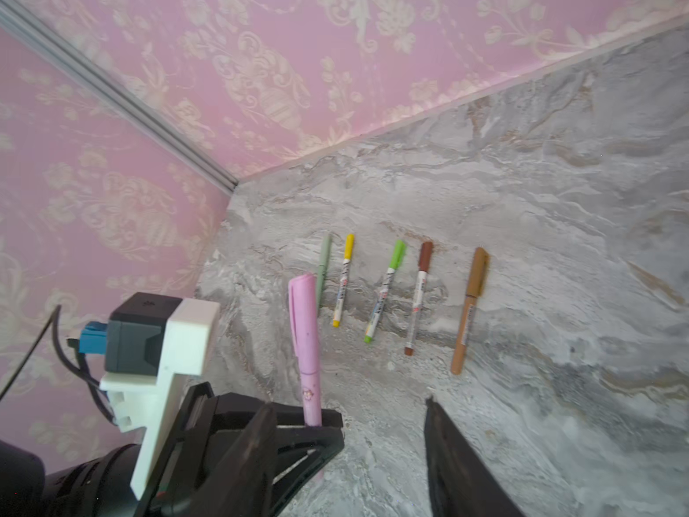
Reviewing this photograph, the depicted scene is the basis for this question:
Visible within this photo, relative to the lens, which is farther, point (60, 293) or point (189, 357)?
point (60, 293)

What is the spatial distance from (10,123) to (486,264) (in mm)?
827

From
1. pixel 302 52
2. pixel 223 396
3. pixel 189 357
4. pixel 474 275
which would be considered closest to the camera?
pixel 189 357

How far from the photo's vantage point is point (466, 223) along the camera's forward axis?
0.39 meters

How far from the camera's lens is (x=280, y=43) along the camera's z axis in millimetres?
493

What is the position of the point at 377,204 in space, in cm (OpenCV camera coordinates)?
(5.7, -8.5, 49.3)

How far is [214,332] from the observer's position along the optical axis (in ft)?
0.54

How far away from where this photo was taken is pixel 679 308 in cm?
24.5

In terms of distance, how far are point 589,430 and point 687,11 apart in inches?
18.49

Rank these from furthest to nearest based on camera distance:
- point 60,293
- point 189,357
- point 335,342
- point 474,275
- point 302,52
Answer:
1. point 60,293
2. point 302,52
3. point 335,342
4. point 474,275
5. point 189,357

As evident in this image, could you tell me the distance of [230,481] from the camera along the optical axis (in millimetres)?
65

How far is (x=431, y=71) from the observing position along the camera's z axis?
47.8cm

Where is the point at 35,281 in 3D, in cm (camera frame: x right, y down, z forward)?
(-56.8, 3.8, 55.3)

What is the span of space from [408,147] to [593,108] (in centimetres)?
24.8

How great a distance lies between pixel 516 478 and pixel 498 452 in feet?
0.07

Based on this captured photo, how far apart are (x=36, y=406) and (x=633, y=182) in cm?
94.4

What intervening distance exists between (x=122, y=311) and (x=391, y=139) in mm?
498

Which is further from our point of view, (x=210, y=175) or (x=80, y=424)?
(x=210, y=175)

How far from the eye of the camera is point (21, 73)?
54.8 centimetres

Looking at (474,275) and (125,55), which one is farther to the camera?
(125,55)

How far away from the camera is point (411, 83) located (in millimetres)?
505

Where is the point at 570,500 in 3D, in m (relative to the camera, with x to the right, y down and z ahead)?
(0.180, 0.180, 0.238)

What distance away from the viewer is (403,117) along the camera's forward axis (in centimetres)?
54.6
